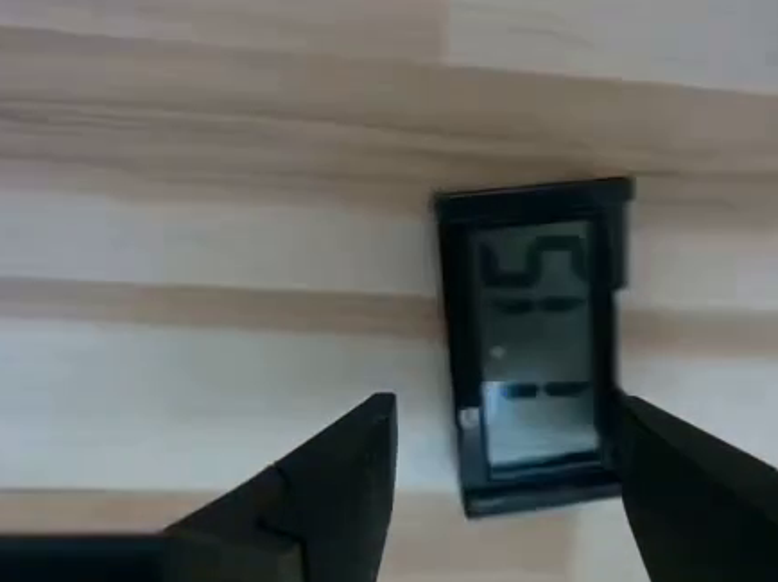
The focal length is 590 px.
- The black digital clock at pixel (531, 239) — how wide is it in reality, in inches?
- 1.3 inches
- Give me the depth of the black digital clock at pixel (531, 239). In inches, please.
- 4.3 inches
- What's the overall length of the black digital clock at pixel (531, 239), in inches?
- 2.5 inches
